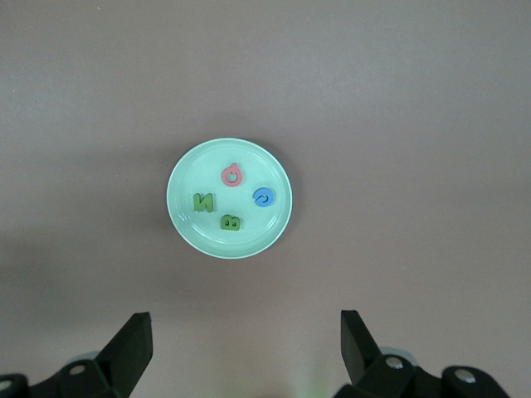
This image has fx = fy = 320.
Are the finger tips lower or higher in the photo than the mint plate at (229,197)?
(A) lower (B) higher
A
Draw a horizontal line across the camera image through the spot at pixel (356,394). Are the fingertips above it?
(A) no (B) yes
B
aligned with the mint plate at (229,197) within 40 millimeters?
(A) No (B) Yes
A
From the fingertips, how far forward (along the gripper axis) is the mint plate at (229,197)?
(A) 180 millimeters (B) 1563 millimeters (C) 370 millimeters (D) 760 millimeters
C
